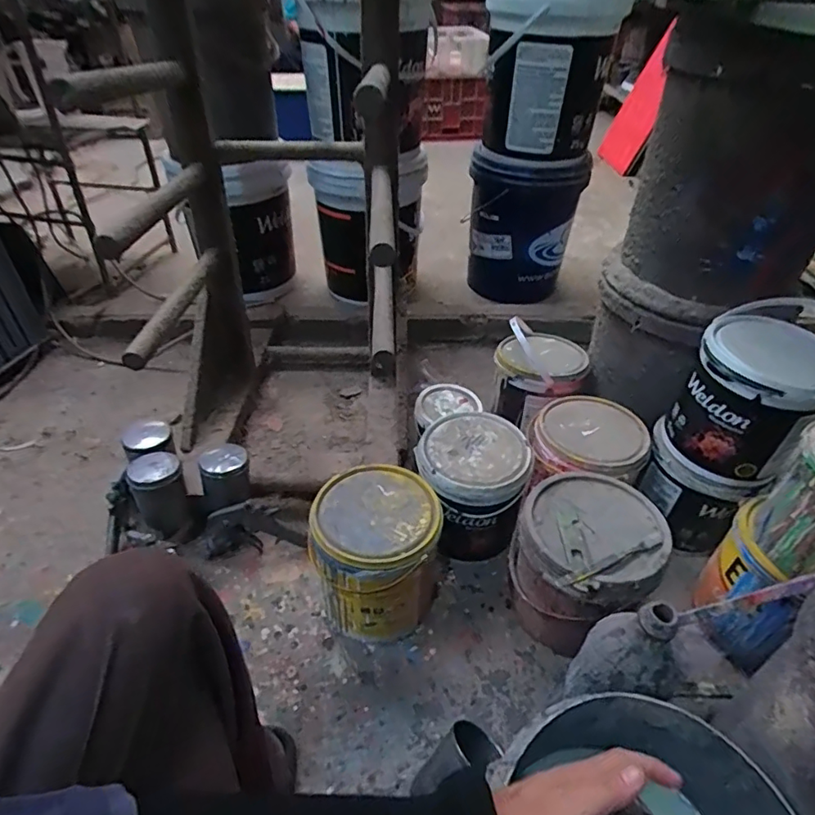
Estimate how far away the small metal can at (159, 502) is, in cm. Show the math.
Opposite edges: (150, 453), (167, 540)
Physical size ≈ 14.3 cm
Size in the image = sqrt((167 - 150)^2 + (540 - 453)^2) = 89 px
Focal length ≈ 530 px
Distance from the camera = focal length * physical size / size in the image = 530 * 14.3 / 89 = 85.2 cm
